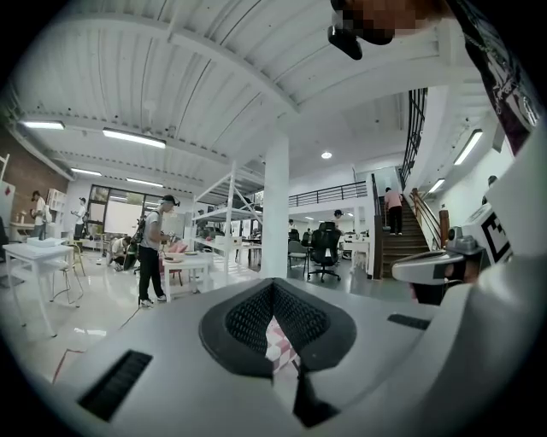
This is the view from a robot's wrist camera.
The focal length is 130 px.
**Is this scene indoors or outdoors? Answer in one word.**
Indoors

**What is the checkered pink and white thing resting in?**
The black, mesh-textured gripper

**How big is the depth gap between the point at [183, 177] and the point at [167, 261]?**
246cm.

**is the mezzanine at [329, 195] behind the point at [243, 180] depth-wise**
Yes.

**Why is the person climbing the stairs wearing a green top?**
The top worn by the person on the stairs is pink, not green.

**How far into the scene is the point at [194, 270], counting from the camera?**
207cm.

